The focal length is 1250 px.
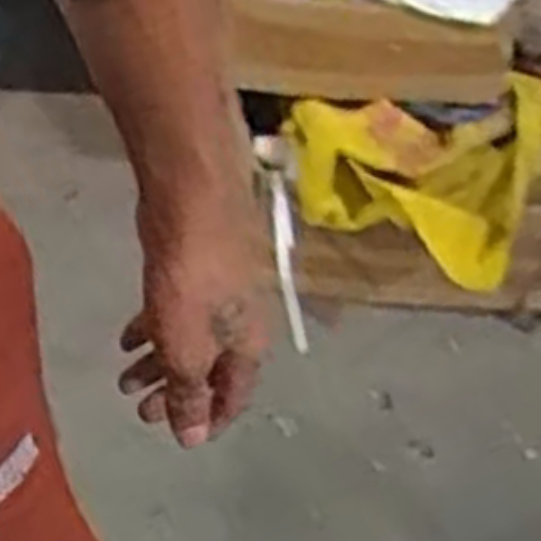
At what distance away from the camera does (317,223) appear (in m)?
1.40

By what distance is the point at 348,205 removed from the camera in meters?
1.36

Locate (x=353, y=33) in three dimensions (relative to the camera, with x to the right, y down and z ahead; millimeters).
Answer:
(82, -237, 1319)

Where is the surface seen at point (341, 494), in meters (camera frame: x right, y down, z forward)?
(0.079, 0.249, 1.394)

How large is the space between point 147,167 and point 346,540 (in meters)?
0.87

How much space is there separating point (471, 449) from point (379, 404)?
11.7cm

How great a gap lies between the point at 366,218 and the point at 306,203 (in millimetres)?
65

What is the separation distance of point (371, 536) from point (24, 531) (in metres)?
0.73

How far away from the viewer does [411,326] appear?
5.064ft

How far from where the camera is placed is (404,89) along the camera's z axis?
133.0 centimetres

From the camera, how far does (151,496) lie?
54.12 inches

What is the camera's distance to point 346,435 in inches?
57.38

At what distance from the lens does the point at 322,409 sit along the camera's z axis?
1.48 m

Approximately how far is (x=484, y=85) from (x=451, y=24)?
73 millimetres

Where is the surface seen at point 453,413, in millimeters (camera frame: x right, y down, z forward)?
(210, 166, 1471)

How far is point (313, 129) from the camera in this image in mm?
1334

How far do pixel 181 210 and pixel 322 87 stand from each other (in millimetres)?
797

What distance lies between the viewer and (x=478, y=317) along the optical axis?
5.053ft
